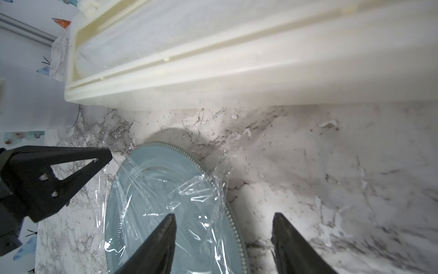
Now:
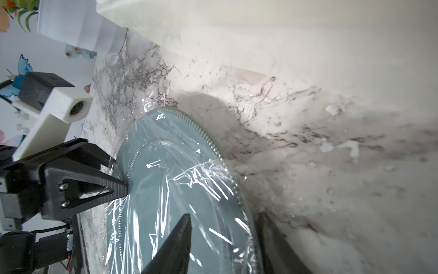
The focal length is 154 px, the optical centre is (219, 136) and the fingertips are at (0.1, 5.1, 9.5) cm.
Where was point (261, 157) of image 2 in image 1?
[210, 157]
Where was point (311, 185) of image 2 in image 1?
[238, 160]
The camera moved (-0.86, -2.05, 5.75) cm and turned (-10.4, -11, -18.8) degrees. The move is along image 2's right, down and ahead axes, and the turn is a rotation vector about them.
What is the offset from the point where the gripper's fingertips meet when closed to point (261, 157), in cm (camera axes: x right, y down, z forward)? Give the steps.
In image 1: (210, 157)
Lens distortion: small
With the camera's turn undone = (210, 157) rotated by (10.4, 11, 18.8) degrees = (237, 130)
Shift in y = 130 − 157 = -27 px
Pixels from centre = 130 − 136 = -6 px
Depth = (focal length × move down − pixels from centre × move ahead) ÷ shift = (154 × (-2.05) − (-6) × 5.75) ÷ (-27) = (-315.7 − (-34.5)) ÷ (-27) = -281.2 ÷ (-27) = 10.4 cm
Right of the camera = (x − centre x) × depth ÷ focal length = (261 − 219) × 10.4 ÷ 154 = 2.8 cm
Down from the camera = (y − centre y) × depth ÷ focal length = (157 − 136) × 10.4 ÷ 154 = 1.4 cm
Offset = (right, down, depth) − fingertips = (2.8, 1.4, 10.4) − (0.1, 5.1, 9.5) = (2.7, -3.7, 0.9) cm
If I closed now, would that point be between the fingertips? no
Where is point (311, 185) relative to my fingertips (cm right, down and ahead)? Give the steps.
In image 1: (238, 160)
Lens distortion: small
With the camera's turn undone = (238, 160) rotated by (10.4, 11, 18.8) degrees = (264, 143)
Shift in x = 264 − 311 = -47 px
Pixels from centre = 264 − 219 = 45 px
Depth = (focal length × move right − pixels from centre × move ahead) ÷ shift = (154 × (-0.86) − 45 × 5.75) ÷ (-47) = (-132.44 − 258.75) ÷ (-47) = -391.19 ÷ (-47) = 8.3 cm
Right of the camera = (x − centre x) × depth ÷ focal length = (311 − 219) × 8.3 ÷ 154 = 5.0 cm
Down from the camera = (y − centre y) × depth ÷ focal length = (185 − 136) × 8.3 ÷ 154 = 2.6 cm
Offset = (right, down, depth) − fingertips = (5.0, 2.6, 8.3) − (0.1, 5.1, 9.5) = (4.9, -2.5, -1.2) cm
If I closed now, would that point be between the fingertips? no
